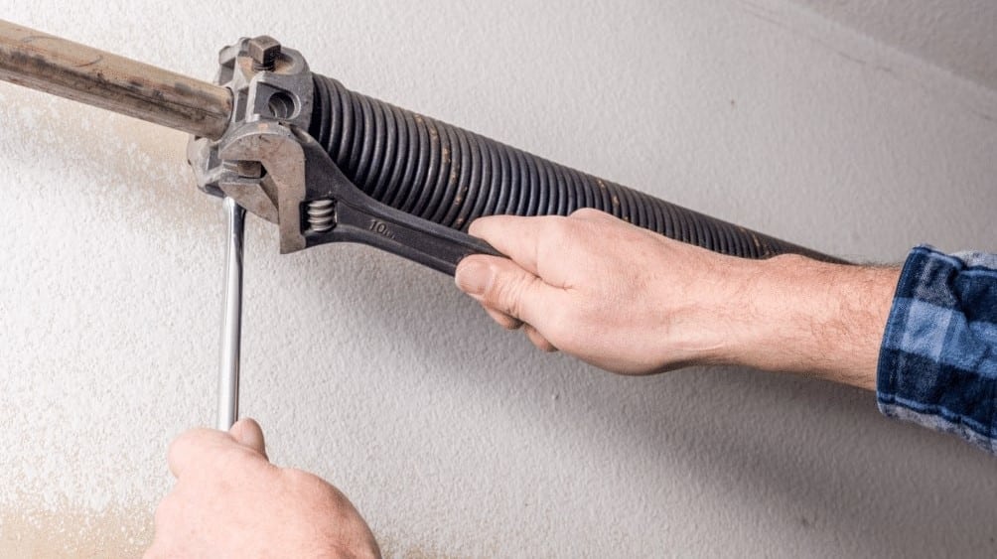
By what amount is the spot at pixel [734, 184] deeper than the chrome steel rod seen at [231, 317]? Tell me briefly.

By about 13.2 in.

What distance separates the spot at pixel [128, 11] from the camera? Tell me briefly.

It's roughly 36.4 in from the lens.

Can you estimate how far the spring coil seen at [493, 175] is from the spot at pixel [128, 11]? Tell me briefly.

Approximately 9.8 in.

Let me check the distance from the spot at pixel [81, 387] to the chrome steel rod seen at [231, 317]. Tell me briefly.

That's roughly 4.2 in.

